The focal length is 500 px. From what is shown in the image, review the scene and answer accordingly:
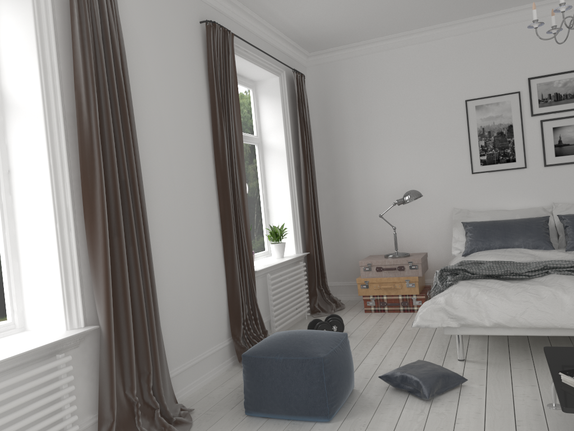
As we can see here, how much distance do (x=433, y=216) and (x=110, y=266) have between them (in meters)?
3.98

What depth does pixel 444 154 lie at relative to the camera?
18.3 feet

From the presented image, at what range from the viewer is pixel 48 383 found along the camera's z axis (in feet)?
7.72

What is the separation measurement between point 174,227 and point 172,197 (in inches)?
8.0

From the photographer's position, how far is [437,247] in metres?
5.65

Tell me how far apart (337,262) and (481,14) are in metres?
3.18

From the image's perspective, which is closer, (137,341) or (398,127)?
(137,341)

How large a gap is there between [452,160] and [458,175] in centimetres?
18

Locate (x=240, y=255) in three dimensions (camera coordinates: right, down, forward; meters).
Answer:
(-0.38, 0.32, 4.05)

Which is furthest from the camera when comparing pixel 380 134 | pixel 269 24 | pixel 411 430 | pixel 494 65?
pixel 380 134

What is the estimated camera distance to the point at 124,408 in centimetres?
262

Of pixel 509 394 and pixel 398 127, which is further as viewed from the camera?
pixel 398 127

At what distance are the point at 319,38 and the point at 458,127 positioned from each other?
1.83 meters

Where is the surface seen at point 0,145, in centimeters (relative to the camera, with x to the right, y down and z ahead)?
(-149, -36, 258)

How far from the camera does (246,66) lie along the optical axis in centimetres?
489

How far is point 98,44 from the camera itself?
266 cm

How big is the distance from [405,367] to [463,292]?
71 centimetres

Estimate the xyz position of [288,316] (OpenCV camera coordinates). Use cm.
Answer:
(2, 97, 474)

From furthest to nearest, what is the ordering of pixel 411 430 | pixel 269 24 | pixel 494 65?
pixel 494 65, pixel 269 24, pixel 411 430

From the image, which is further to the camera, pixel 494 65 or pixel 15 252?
pixel 494 65

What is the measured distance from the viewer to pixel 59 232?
8.25 feet

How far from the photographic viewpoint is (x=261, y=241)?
540cm

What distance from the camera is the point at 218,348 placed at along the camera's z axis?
373cm
